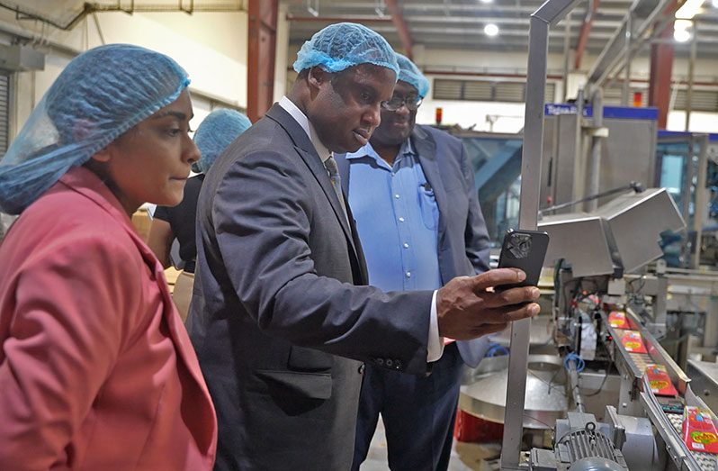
### How far does the camera sit from the eyeglasses?
[a] 2.55 m [b] 1.21 m [c] 5.41 m
a

### Measure how much further back the spot at pixel 160,242 is relative to the black smartphone located at 524,254.
[a] 4.36 m [b] 2.30 m [c] 1.22 m
c

### From this vantage point, how far off is the shirt cuff?
[a] 1.65 m [b] 0.83 m [c] 3.29 m
a

### I need to know which is nearer the camera, the dark blazer located at 453,212 or the spot at pixel 159,386.
[a] the spot at pixel 159,386 [b] the dark blazer located at 453,212
a

